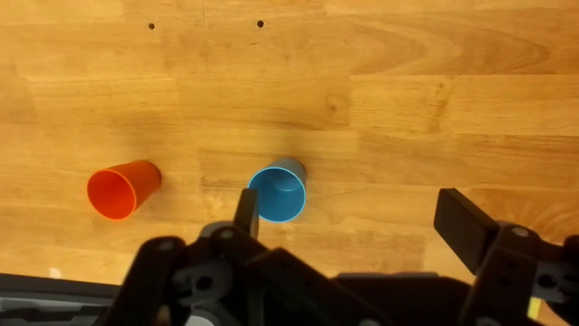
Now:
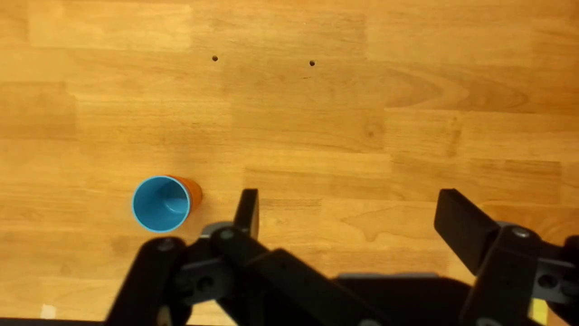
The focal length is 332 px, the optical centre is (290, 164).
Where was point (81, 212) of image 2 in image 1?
[59, 191]
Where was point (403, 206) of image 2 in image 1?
[372, 189]
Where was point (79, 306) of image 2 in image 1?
[77, 270]
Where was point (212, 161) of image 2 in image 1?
[166, 142]
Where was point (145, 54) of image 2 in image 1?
[79, 26]
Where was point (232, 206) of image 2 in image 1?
[192, 187]
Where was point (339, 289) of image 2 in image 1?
on the gripper
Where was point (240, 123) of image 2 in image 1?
[188, 101]
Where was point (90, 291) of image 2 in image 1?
[83, 258]
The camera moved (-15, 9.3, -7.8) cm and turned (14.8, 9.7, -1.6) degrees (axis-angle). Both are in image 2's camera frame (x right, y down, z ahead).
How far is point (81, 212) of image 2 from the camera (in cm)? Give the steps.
Match in image 1: (59, 191)
Lens distortion: small
Without the rotation = (59, 191) rotated by (-14.8, -9.7, 1.6) degrees = (-57, 284)
Shift in x = -57 - 81 = -138 px
Pixels from centre = -57 - 290 = -347 px
Depth = (focal length * move right - pixels from centre * move ahead) / shift = (332 * (-15) - (-347) * (-7.8)) / (-138) = (-4980 - 2706.6) / (-138) = -7686.6 / (-138) = 55.7 cm
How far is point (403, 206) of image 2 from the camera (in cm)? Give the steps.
Match in image 1: (372, 189)
Lens distortion: small
Without the rotation = (372, 189) rotated by (-14.8, -9.7, 1.6) degrees = (315, 279)
Shift in x = 315 - 403 = -88 px
Pixels from centre = 315 - 290 = 25 px
Depth = (focal length * move right - pixels from centre * move ahead) / shift = (332 * (-15) - 25 * (-7.8)) / (-88) = (-4980 - (-195)) / (-88) = -4785 / (-88) = 54.4 cm
